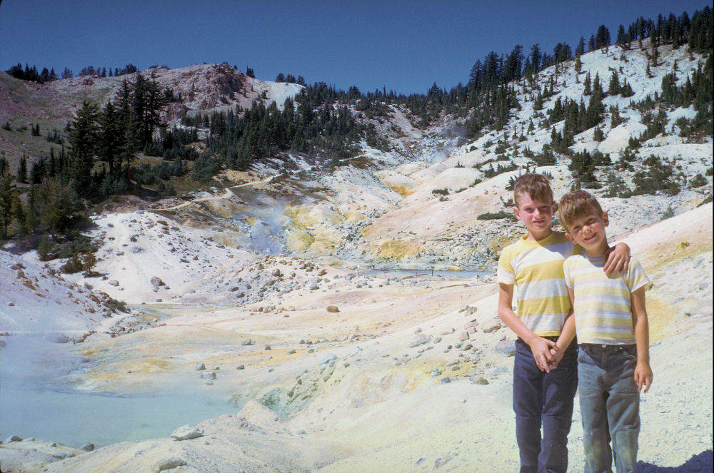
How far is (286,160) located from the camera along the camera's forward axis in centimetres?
4841

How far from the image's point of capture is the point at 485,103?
30062 mm

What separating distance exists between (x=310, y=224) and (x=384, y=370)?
24.4 metres

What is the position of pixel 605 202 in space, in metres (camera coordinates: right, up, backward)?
(3.27, 0.44, -5.96)

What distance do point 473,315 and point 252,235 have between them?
21959 millimetres

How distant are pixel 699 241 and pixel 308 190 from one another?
109ft

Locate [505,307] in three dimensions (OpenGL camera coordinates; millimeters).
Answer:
(684, -325, -2084)

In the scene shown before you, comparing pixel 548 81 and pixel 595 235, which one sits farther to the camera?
pixel 548 81

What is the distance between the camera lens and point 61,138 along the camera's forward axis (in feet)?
173

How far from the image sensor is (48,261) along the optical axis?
64.1ft

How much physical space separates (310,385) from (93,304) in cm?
927

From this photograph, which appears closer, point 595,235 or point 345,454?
point 595,235

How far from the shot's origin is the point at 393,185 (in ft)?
133

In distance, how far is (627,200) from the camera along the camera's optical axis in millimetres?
5758

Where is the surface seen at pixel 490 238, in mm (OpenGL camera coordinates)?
(5278, -85, -17984)

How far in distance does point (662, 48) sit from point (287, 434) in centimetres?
1045

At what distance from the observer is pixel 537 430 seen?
6.91 ft

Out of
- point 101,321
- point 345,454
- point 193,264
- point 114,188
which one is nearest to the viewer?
point 345,454

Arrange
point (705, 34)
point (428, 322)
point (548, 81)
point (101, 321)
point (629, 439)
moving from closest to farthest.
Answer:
point (629, 439) → point (705, 34) → point (428, 322) → point (101, 321) → point (548, 81)

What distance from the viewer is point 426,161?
4806 cm

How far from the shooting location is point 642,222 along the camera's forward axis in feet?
19.4

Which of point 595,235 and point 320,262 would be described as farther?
point 320,262

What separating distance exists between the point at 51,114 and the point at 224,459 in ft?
284
